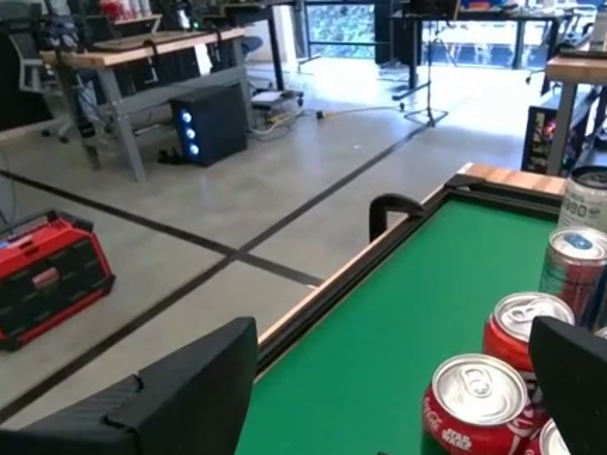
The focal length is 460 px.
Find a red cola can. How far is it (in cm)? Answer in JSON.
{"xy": [476, 407], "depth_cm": 26.1}
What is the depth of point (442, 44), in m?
4.924
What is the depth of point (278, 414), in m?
0.483
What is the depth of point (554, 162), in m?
2.086
